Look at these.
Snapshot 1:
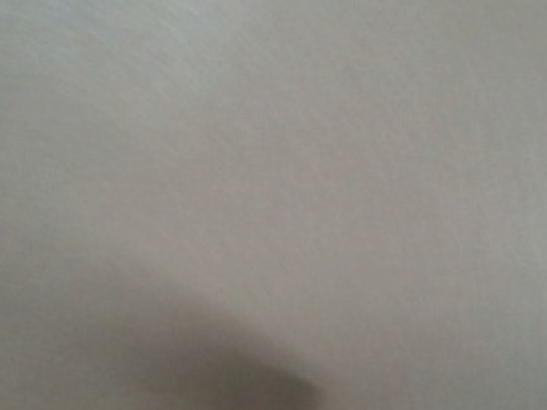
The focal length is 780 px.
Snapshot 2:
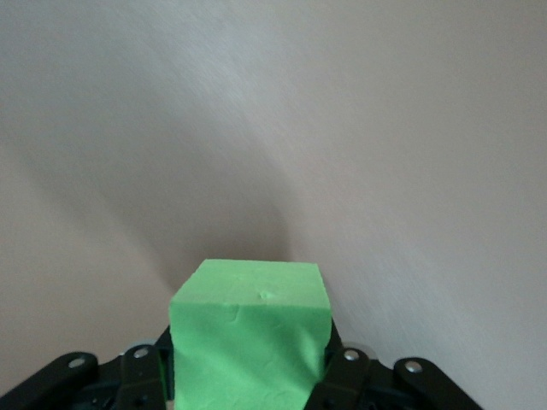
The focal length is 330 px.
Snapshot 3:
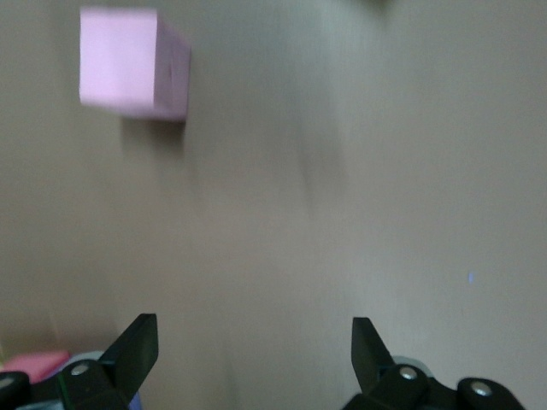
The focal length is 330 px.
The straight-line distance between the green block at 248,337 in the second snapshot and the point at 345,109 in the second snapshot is 14.3 cm.
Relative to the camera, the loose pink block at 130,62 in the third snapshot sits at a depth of 23.6 cm.
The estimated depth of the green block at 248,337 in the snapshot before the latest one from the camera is 11.8 cm.
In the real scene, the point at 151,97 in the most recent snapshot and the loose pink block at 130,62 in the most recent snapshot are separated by 3.0 cm, point to point.
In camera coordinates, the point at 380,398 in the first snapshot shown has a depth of 18.9 cm.
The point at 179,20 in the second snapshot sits 19.5 cm from the camera.
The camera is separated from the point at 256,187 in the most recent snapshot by 29.0 cm.
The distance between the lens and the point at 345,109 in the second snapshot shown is 19.9 cm.
